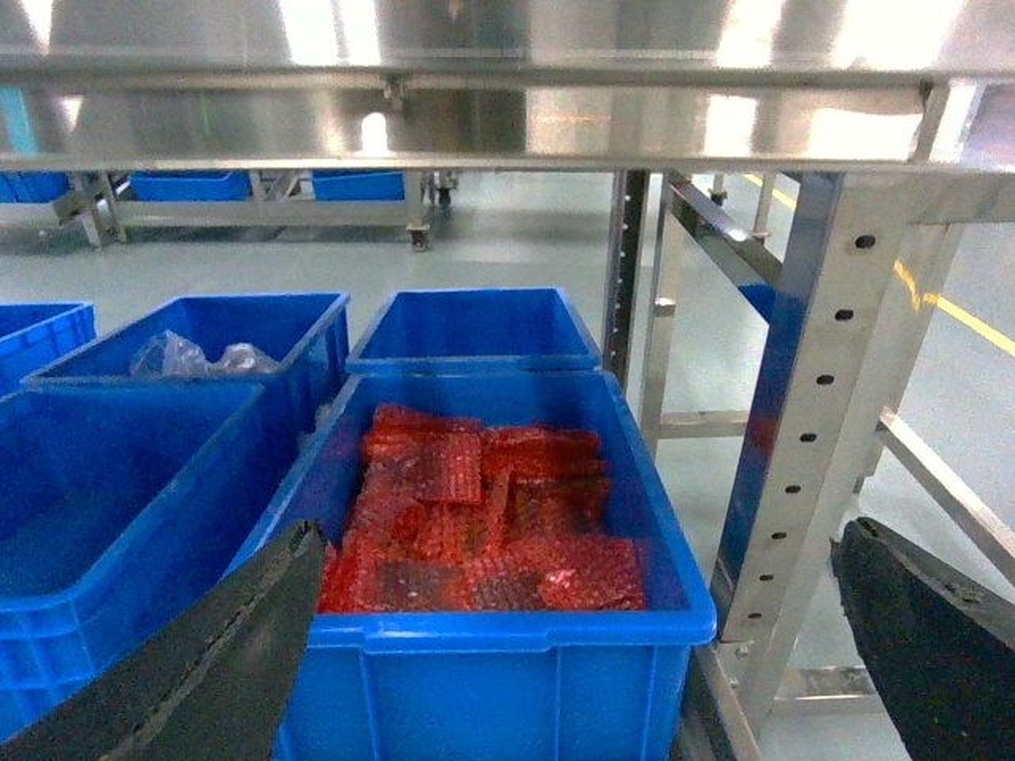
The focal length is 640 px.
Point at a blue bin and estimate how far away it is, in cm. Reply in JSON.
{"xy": [441, 324], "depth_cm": 128.7}
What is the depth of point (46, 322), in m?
1.114
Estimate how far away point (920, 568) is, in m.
0.086
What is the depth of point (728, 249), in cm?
72.3
